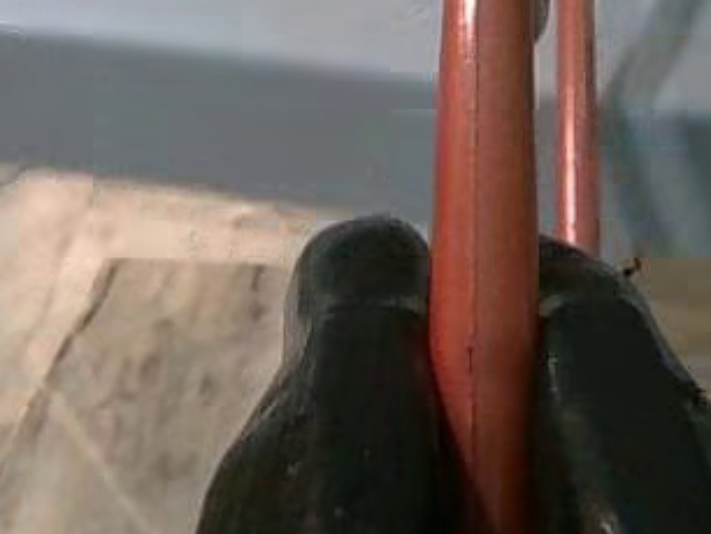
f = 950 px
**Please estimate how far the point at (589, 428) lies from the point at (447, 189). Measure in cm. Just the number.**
2.3

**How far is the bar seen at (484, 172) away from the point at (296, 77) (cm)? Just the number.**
15.3

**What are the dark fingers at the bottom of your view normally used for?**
They are normally used for gripping and holding objects.

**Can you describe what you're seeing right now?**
I see two dark gripper fingers on either side of a shiny reddish bar, with another reddish bar behind it and a beige, marbled tile-like surface and a grey band in the background.

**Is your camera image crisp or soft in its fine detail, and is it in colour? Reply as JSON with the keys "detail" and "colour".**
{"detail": "soft", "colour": true}

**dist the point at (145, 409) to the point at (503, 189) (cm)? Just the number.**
105.6

